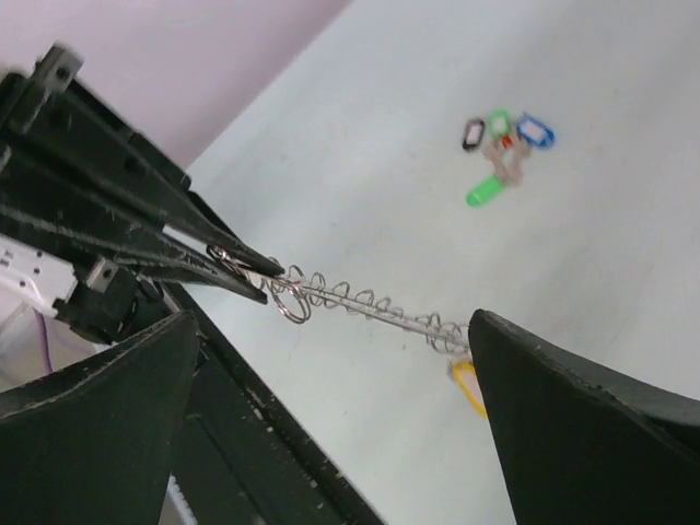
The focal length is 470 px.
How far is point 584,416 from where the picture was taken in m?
0.082

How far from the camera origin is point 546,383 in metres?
0.096

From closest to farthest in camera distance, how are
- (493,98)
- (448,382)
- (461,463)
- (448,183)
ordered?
1. (461,463)
2. (448,382)
3. (448,183)
4. (493,98)

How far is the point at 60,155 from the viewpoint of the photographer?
172mm

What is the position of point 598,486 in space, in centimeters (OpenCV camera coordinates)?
(4.1, 3.7, 7.8)

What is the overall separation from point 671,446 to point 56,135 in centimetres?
19.8

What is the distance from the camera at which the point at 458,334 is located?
0.465m

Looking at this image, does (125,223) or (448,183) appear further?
(448,183)

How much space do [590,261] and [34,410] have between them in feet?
1.553

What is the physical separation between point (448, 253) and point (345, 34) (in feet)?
1.619

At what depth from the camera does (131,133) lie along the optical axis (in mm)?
217

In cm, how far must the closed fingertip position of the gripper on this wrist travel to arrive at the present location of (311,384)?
37.6

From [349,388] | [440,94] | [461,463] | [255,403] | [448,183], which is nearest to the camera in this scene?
[461,463]

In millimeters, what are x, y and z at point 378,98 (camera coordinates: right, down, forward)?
(41, -238, 688)

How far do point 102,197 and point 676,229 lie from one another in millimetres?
472

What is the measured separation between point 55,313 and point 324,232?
31.6 cm

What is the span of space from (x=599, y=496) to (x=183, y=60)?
2.810ft

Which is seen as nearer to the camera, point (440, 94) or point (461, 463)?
point (461, 463)

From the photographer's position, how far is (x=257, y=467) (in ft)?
1.565

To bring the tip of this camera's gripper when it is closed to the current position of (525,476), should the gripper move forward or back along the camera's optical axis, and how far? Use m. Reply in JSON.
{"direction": "back", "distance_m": 0.042}

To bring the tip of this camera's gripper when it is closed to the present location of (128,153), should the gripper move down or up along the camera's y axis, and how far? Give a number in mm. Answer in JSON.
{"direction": "up", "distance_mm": 62}

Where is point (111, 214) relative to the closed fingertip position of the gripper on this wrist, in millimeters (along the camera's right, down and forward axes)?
(-92, -37, 38)

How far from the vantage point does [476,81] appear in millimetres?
629

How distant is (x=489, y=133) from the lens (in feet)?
1.887

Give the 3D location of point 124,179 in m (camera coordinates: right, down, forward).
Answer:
(-0.092, -0.034, 0.188)

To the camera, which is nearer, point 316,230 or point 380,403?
point 380,403

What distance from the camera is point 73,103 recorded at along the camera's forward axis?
0.563 ft
